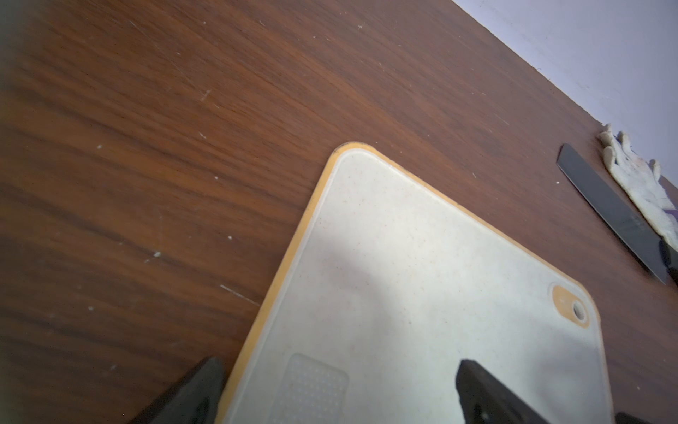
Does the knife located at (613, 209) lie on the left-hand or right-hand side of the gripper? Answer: right
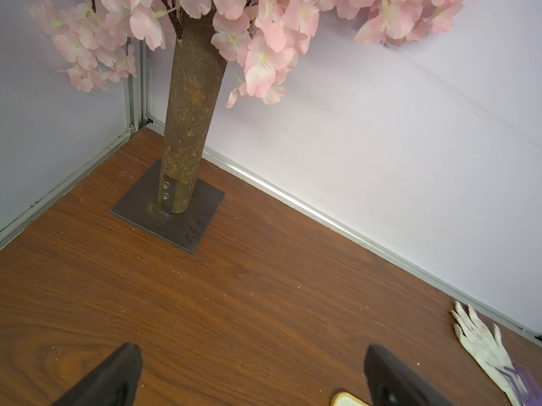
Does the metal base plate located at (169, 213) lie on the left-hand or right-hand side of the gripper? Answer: left
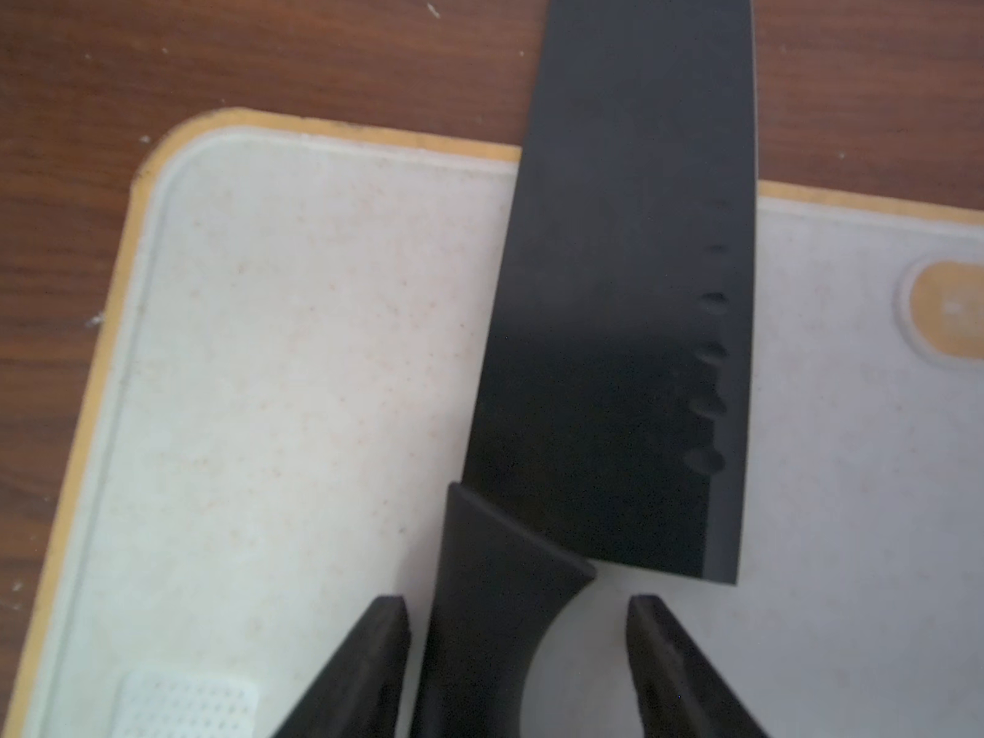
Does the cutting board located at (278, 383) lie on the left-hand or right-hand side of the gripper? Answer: left
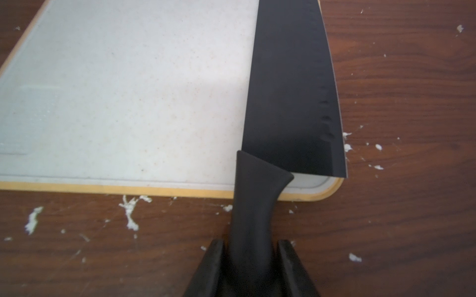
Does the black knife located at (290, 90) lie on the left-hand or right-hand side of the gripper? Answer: right
